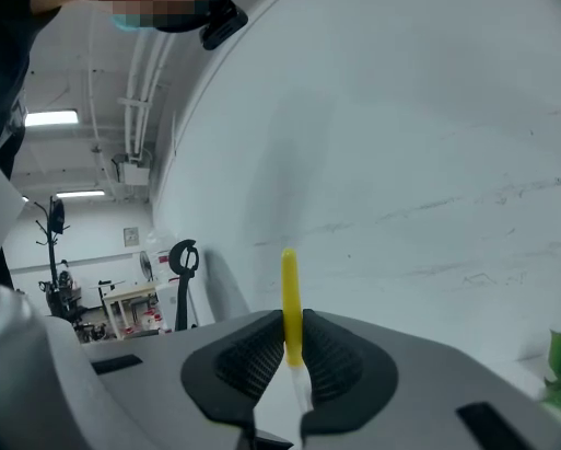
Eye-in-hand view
56 centimetres — is pixel 177,267 closer than that to the camera? (yes/no) No
Need the closer of pixel 225,138 and pixel 276,235 to the camera. Pixel 276,235
Compute the norm of the vector from pixel 294,77 to pixel 149,235. Answer in centimeters. Round it. Spell it out. One hundred seventy-eight centimetres
Is pixel 294,77 farther from the camera than pixel 149,235, or is it the other way around? Pixel 149,235
